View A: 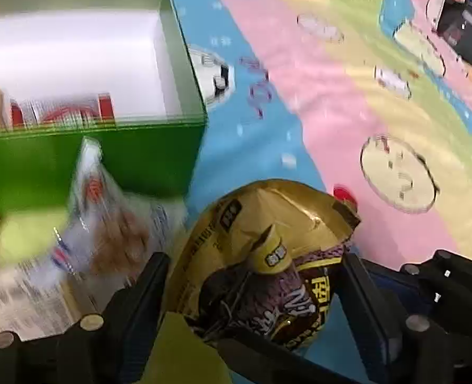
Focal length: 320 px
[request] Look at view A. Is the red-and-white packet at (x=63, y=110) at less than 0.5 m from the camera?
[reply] Yes.
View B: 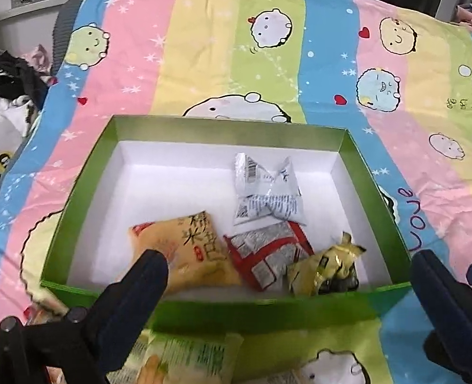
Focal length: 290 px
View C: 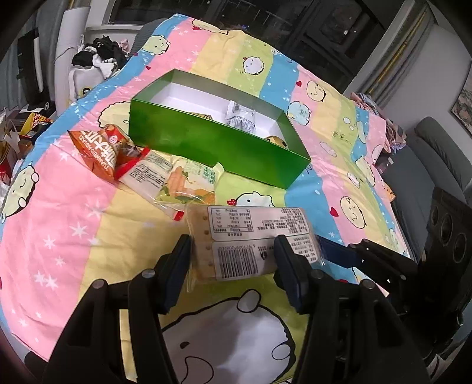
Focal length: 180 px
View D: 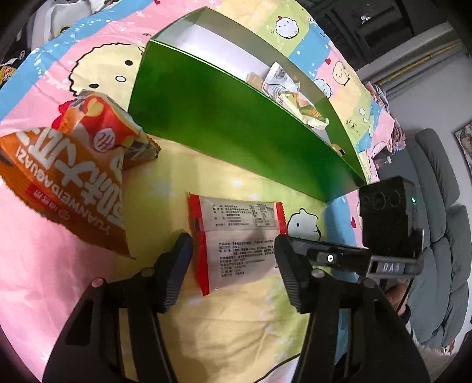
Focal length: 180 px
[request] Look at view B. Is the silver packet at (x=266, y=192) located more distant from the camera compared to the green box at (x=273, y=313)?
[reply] Yes.
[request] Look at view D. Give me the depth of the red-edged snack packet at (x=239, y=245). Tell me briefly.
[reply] 0.129 m, roughly.
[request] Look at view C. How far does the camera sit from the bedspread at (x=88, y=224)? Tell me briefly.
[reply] I'd estimate 0.136 m.
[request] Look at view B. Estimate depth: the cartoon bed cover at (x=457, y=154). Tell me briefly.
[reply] Somewhere near 0.411 m.
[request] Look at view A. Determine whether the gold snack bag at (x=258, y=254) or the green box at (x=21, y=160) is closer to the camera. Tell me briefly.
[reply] It looks like the gold snack bag is nearer.
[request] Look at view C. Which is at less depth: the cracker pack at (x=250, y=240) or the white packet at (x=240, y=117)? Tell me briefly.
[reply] The nearer one is the cracker pack.
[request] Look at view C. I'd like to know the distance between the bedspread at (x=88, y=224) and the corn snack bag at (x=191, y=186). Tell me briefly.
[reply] About 0.124 m apart.
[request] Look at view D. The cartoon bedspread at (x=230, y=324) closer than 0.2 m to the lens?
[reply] Yes.
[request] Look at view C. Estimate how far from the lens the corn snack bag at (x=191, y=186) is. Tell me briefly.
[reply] Maybe 0.196 m.
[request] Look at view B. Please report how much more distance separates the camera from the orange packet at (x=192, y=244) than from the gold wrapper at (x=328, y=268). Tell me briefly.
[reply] Looks like 0.038 m.
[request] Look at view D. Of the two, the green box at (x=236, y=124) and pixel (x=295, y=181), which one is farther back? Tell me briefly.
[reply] Pixel (x=295, y=181) is more distant.
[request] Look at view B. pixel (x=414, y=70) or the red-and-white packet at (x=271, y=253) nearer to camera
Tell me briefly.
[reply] That would be the red-and-white packet at (x=271, y=253).
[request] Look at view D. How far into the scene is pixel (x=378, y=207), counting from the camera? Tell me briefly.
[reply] 0.164 m or so.
